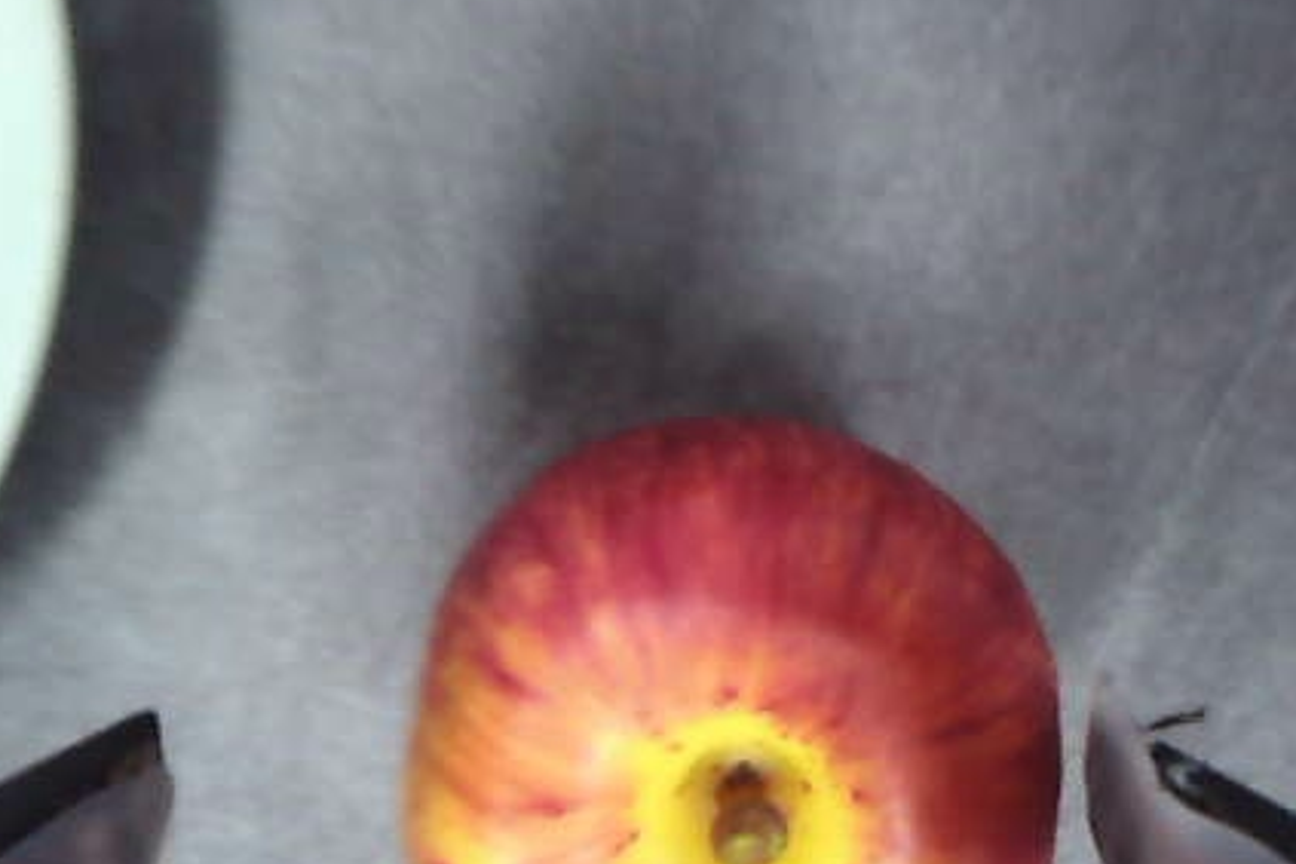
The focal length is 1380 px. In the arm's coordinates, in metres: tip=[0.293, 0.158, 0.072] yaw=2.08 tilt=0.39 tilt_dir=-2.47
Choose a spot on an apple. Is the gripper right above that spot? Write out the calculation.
Apple: pixel (742, 752)
Spot straight below the gripper: (638, 752)
Offset right in the image ≈ 0.010 m
Offset up in the image ≈ 0.001 m
Image right, in the arm's axes = (cos(yaw), sin(yaw)) = (cos(2.08), sin(2.08)) = (-0.487, 0.873)
Image up, in the arm's axes = (-sin(yaw), cos(yaw)) = (-0.873, -0.487)
Move = offset right × image right + offset up × image up = 0.010 × (-0.487, 0.873) + 0.001 × (-0.873, -0.487) = (-0.006, 0.008) m
Goal = tip + move = (0.293, 0.158) + (-0.006, 0.008) = (0.287, 0.166) m
Distance to move = √((-0.006)² + 0.008²) = 0.010 m
Lined up (within 0.02 m)? 0.010 < 0.02, so yes
